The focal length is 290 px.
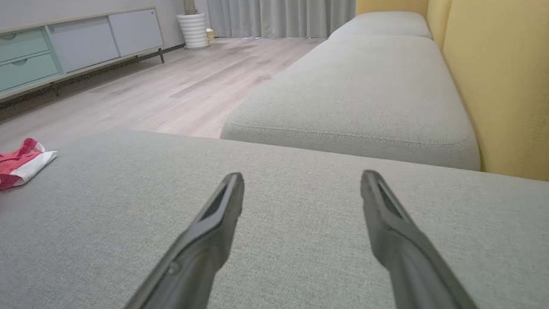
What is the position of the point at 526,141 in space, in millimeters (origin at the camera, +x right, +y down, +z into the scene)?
(406, -21, 430)

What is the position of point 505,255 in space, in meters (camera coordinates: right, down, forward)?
(0.207, 0.091, 0.240)

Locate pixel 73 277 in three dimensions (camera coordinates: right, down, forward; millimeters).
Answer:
(-186, 114, 277)

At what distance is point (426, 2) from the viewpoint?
229.4 cm

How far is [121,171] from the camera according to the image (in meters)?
0.44

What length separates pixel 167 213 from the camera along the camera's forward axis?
0.34m

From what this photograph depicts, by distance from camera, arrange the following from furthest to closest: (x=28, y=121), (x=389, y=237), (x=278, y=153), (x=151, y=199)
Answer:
(x=28, y=121) → (x=278, y=153) → (x=151, y=199) → (x=389, y=237)

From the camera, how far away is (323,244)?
0.889 ft

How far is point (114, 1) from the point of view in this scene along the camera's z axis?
9.075 feet

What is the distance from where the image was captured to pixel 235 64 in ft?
8.87

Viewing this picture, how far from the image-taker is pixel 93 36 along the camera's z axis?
89.33 inches

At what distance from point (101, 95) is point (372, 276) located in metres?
2.38

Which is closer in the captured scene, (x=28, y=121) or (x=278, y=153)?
(x=278, y=153)

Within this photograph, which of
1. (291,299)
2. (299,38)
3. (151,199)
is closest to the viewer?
(291,299)

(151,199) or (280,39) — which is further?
(280,39)

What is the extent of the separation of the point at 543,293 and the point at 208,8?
14.957ft

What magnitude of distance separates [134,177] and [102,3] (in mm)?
2961

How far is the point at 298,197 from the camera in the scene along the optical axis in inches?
13.30

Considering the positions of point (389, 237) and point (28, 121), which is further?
point (28, 121)

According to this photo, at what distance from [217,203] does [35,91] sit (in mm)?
2858

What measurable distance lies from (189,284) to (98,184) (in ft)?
1.34

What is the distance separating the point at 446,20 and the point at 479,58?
82.7 cm

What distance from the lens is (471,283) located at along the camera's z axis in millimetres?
219
